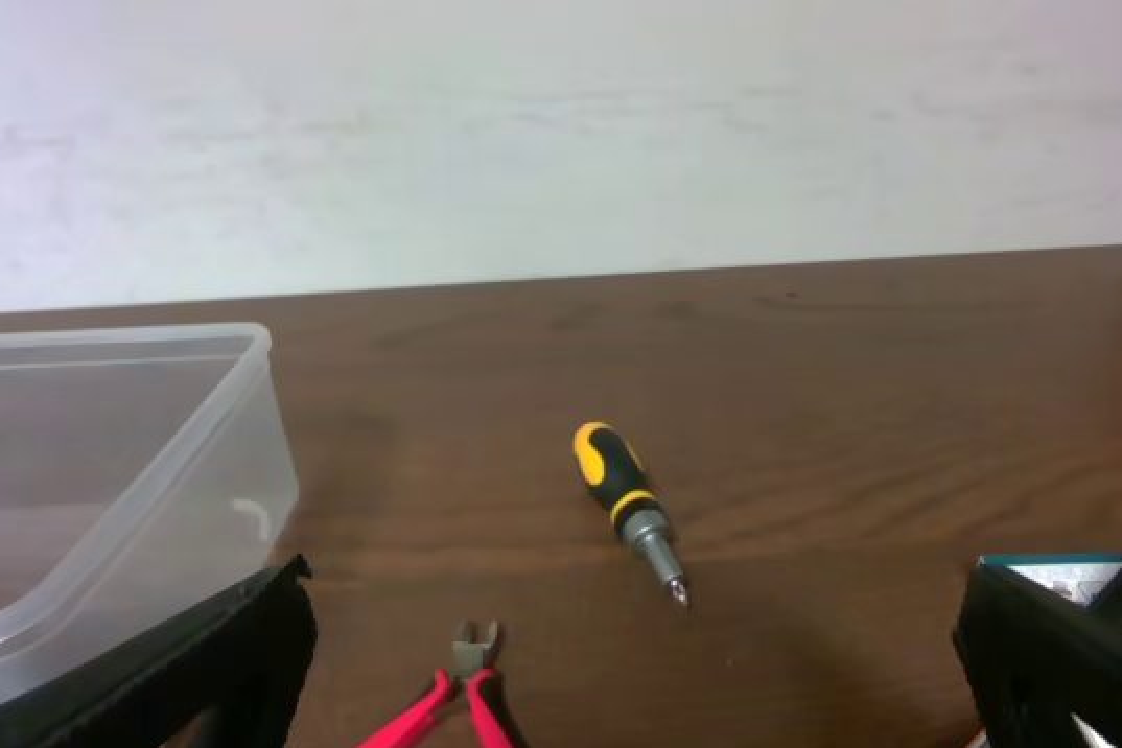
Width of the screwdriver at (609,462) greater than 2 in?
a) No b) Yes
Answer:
a
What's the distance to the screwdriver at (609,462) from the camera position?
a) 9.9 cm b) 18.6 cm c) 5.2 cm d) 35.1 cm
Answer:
d
